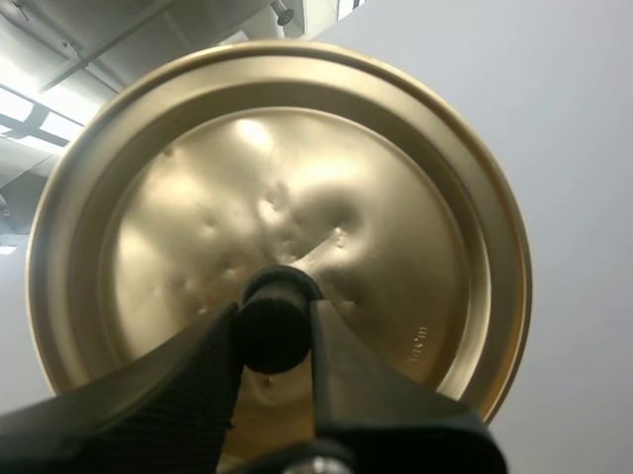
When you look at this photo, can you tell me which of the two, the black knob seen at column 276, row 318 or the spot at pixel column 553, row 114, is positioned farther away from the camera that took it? The spot at pixel column 553, row 114.
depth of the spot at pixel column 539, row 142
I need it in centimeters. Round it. About 37 cm.
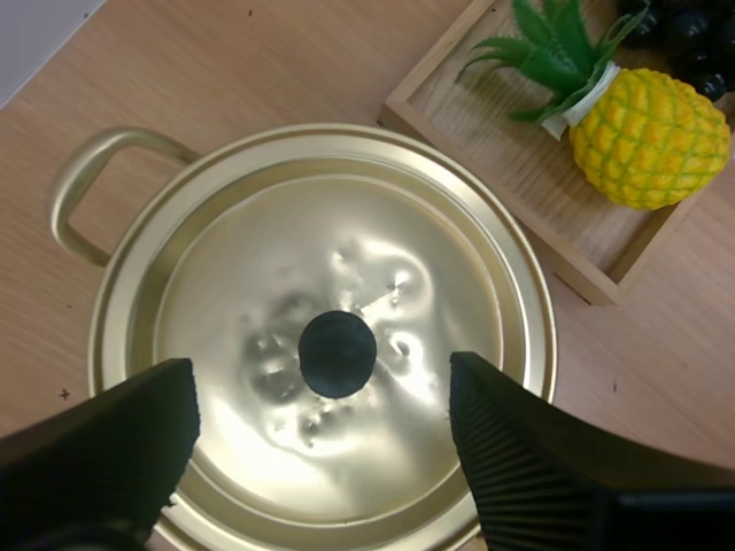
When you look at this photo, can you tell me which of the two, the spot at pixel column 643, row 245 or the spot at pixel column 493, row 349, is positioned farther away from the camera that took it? The spot at pixel column 643, row 245.
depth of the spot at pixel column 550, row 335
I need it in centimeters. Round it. About 18 cm.
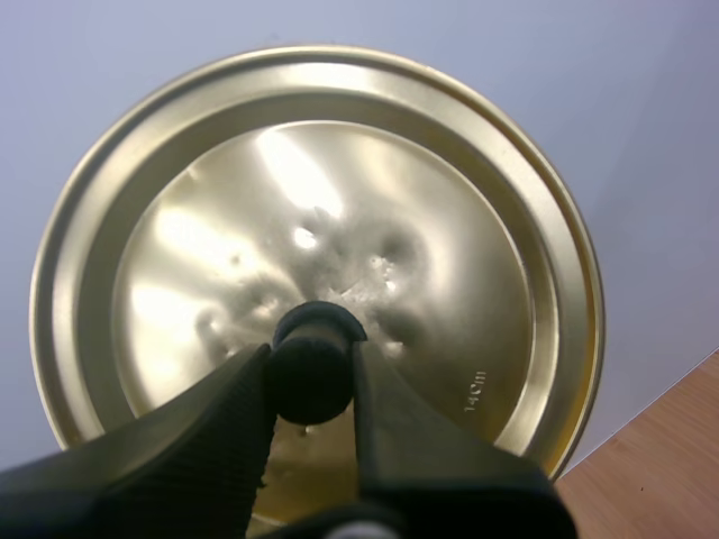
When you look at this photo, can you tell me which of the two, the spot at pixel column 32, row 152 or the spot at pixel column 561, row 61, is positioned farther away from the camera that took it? The spot at pixel column 561, row 61.
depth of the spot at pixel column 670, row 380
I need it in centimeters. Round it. About 50 cm.
